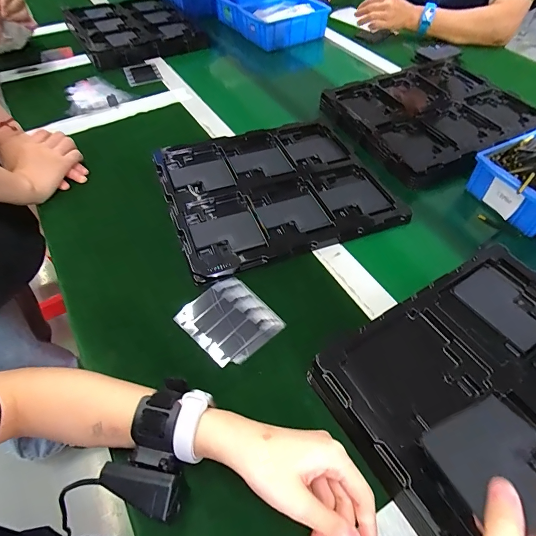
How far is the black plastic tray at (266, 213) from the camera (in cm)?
55.0
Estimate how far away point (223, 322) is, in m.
0.41
